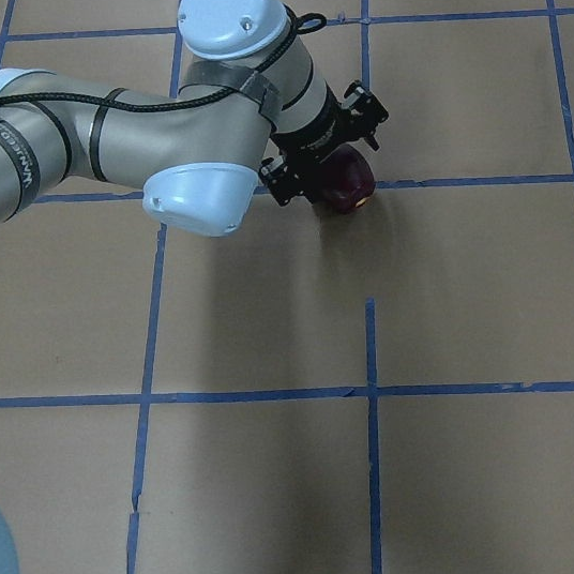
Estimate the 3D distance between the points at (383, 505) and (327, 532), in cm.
6.1
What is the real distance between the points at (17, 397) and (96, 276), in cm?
15.1
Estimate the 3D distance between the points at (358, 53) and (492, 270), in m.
0.330
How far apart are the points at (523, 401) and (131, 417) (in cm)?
41.0
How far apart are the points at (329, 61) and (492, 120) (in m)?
0.220
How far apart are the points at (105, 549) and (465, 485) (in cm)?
36.1
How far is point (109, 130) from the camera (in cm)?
54.8
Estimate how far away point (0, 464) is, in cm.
77.4
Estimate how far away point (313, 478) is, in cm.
75.1
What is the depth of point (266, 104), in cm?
56.2
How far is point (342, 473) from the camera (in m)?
0.752
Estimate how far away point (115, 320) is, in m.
0.833
